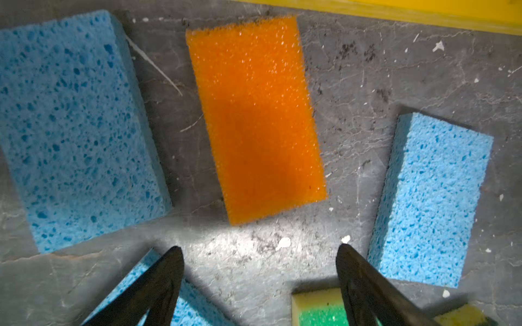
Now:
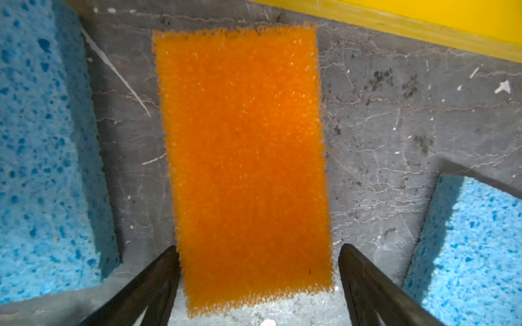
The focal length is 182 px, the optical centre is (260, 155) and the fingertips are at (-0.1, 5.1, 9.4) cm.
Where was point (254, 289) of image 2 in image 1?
[273, 203]
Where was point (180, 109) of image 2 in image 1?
[209, 83]
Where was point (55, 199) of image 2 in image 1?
[127, 157]
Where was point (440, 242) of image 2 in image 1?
[400, 162]
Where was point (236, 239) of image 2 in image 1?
[257, 169]
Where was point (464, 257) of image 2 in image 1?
[418, 171]
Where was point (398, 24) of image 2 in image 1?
[355, 8]
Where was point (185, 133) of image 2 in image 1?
[214, 99]
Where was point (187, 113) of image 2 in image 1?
[214, 85]
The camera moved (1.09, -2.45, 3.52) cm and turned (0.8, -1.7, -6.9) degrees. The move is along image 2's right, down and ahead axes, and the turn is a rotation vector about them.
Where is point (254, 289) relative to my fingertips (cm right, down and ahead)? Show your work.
Same point in image 1: (273, 203)
Lens distortion: small
Without the rotation = (273, 203) rotated by (-0.8, 1.7, 6.9) degrees = (272, 207)
Disparity in y = 207 - 289 = -82 px
Pixels from centre = 207 - 155 = 52 px
Depth = (focal length * move down - pixels from centre * move ahead) / disparity = (182 * (-2.45) - 52 * 3.52) / (-82) = (-445.9 - 183.04) / (-82) = -628.94 / (-82) = 7.7 cm
Right of the camera: about -0.2 cm
Down from the camera: about 5.3 cm
Offset = (right, down, depth) - fingertips = (-0.2, 5.3, 7.7) - (-0.1, 5.1, 9.4) = (-0.1, 0.2, -1.7) cm
Between the fingers? yes
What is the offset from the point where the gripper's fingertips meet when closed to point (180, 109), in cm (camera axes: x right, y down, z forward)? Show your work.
Same point in image 1: (209, 83)
Lens distortion: small
Without the rotation = (209, 83) rotated by (-0.8, 1.7, 6.9) degrees = (224, 81)
Disparity in x = 224 - 180 = 44 px
Pixels from centre = 224 - 260 = -36 px
Depth = (focal length * move right - pixels from centre * move ahead) / disparity = (182 * 1.09 - (-36) * 3.52) / 44 = (198.38 - (-126.72)) / 44 = 325.1 / 44 = 7.4 cm
Right of the camera: about -3.2 cm
Down from the camera: about -1.7 cm
Offset = (right, down, depth) - fingertips = (-3.2, -1.7, 7.4) - (-0.1, 5.1, 9.4) = (-3.1, -6.8, -2.0) cm
Between the fingers? no
